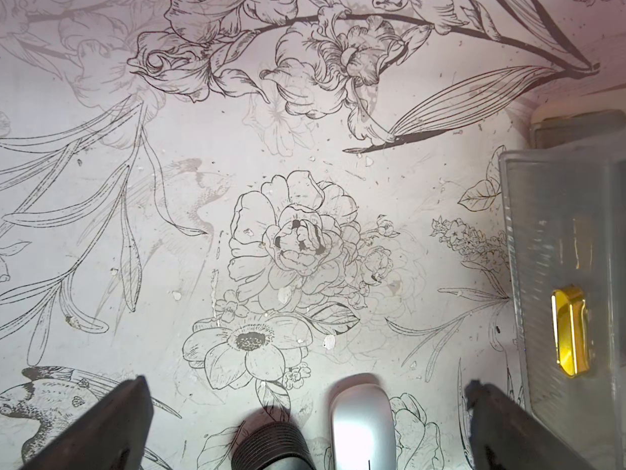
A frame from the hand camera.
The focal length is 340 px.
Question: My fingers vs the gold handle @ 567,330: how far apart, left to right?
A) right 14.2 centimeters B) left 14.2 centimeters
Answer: A

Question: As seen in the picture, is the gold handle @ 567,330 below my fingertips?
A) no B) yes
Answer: A

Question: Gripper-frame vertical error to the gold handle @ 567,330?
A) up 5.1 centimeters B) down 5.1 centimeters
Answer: B

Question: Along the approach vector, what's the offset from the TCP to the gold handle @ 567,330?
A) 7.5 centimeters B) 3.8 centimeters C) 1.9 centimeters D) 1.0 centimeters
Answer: A

